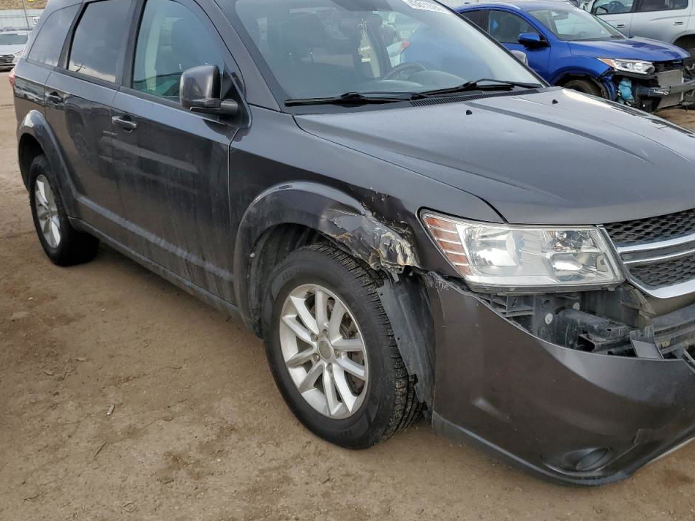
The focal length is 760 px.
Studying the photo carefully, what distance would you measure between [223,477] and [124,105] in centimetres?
197

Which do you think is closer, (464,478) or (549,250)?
(549,250)

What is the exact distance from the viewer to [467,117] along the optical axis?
2.95 metres

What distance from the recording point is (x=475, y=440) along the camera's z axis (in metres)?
2.44

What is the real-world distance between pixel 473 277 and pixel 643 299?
1.75ft

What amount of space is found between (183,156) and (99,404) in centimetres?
117

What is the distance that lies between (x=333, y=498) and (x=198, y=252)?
1347mm

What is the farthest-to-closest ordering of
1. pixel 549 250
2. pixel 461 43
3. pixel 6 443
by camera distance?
pixel 461 43 > pixel 6 443 > pixel 549 250

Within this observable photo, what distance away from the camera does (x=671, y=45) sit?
32.3 feet

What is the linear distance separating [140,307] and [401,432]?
2133 millimetres

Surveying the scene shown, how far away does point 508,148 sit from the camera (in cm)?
260

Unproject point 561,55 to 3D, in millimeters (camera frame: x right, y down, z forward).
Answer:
(2575, -2461, 8939)

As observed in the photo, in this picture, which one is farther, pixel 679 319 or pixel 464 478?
pixel 464 478

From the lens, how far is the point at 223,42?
3.24 m

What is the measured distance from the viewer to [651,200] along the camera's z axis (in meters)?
2.34

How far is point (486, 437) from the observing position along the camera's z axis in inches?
94.7

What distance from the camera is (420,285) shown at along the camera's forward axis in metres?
2.45

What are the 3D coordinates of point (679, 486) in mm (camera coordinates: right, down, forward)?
(1192, 814, 2660)

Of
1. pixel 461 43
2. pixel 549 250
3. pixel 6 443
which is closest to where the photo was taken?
pixel 549 250

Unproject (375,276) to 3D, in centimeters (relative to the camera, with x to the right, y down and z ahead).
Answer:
(10, 5, 258)

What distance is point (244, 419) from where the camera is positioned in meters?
3.26

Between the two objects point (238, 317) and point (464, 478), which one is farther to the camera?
point (238, 317)

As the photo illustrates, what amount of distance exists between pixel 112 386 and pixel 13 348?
804mm
